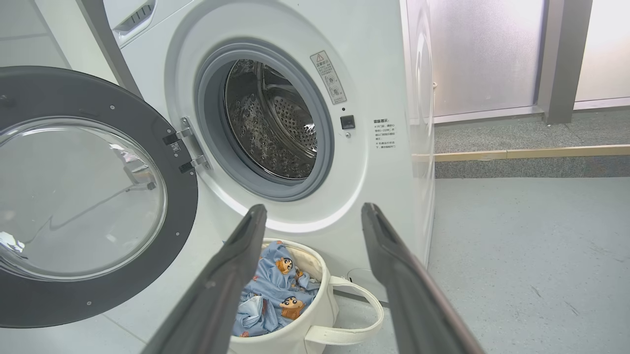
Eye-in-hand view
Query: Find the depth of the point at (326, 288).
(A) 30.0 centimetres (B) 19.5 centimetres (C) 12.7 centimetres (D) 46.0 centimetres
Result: (D) 46.0 centimetres
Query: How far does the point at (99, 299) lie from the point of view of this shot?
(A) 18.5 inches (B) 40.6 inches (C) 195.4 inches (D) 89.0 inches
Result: (A) 18.5 inches
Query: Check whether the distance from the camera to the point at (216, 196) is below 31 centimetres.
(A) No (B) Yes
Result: (A) No
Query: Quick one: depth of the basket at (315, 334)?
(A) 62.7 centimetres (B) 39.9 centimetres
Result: (B) 39.9 centimetres
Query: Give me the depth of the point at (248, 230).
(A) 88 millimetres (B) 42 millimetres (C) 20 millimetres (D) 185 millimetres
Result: (A) 88 millimetres
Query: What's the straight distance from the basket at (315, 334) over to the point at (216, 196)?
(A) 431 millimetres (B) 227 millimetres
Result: (A) 431 millimetres
